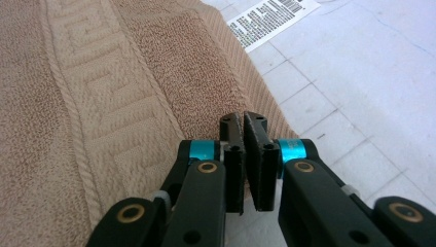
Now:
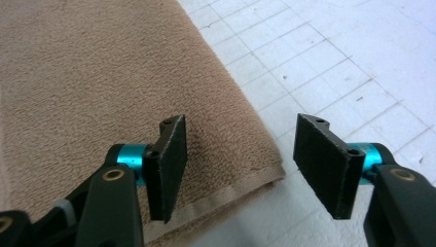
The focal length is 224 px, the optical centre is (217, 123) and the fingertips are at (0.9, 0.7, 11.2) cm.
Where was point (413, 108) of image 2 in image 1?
[385, 146]
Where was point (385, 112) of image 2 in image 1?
[350, 153]
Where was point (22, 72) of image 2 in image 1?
out of view
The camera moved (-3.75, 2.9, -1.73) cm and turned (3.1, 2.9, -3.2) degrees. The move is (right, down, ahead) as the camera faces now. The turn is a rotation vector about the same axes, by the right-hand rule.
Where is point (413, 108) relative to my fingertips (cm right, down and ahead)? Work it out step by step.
In image 1: (385, 146)
Lens distortion: small
Without the rotation = (385, 146) rotated by (-3.1, -2.9, 3.2) degrees = (367, 166)
Disparity in y = 166 − 108 = 58 px
Pixels from centre = 166 − 123 = 43 px
Depth = (focal length × move down − pixels from centre × move ahead) ÷ disparity = (224 × 2.9 − 43 × (-1.73)) ÷ 58 = (649.6 − (-74.39)) ÷ 58 = 723.99 ÷ 58 = 12.5 cm
Right of the camera ≈ 11.1 cm
Down from the camera ≈ -0.8 cm
From the fingertips = (right, down, depth) − fingertips = (11.1, -0.8, 12.5) − (0.9, 0.7, 11.2) = (10.2, -1.5, 1.3) cm
Between the fingers? no
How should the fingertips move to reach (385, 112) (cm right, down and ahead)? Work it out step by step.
In image 1: (350, 153)
Lens distortion: small
Without the rotation = (350, 153) rotated by (-3.1, -2.9, 3.2) degrees = (334, 171)
Disparity in y = 171 − 112 = 59 px
Pixels from centre = 171 − 123 = 48 px
Depth = (focal length × move down − pixels from centre × move ahead) ÷ disparity = (224 × 2.9 − 48 × (-1.73)) ÷ 59 = (649.6 − (-83.04)) ÷ 59 = 732.64 ÷ 59 = 12.4 cm
Right of the camera = (x − centre x) × depth ÷ focal length = (385 − 217) × 12.4 ÷ 224 = 9.3 cm
Down from the camera = (y − centre y) × depth ÷ focal length = (112 − 123) × 12.4 ÷ 224 = -0.6 cm
From the fingertips = (right, down, depth) − fingertips = (9.3, -0.6, 12.4) − (0.9, 0.7, 11.2) = (8.4, -1.3, 1.2) cm
Between the fingers? no
